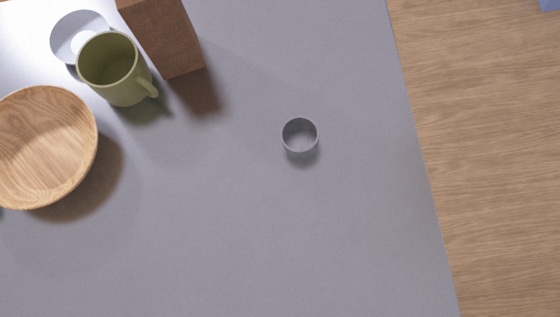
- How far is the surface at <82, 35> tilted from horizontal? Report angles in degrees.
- roughly 0 deg
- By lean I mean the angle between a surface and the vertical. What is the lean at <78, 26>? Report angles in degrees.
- roughly 65 deg
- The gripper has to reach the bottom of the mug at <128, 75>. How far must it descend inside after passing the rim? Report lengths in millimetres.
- roughly 69 mm
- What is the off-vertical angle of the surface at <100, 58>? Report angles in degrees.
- roughly 4 deg
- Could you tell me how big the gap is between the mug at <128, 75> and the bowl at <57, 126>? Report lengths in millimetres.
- roughly 19 mm
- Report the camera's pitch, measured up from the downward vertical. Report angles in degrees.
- roughly 19 deg
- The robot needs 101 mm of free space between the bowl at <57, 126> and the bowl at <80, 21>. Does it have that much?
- no
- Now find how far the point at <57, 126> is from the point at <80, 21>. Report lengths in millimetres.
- roughly 180 mm
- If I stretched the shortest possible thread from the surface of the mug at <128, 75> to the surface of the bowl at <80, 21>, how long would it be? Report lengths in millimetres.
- roughly 11 mm
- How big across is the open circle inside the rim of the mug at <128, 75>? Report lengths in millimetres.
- roughly 83 mm
